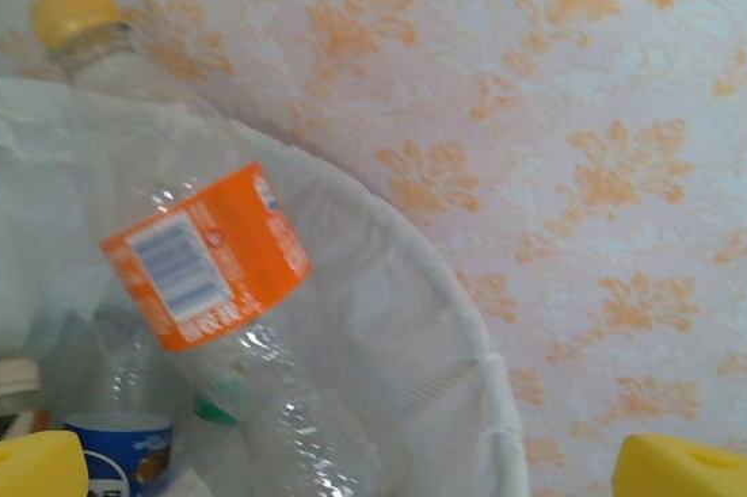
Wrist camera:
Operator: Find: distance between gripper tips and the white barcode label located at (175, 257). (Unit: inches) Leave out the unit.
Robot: 4.5
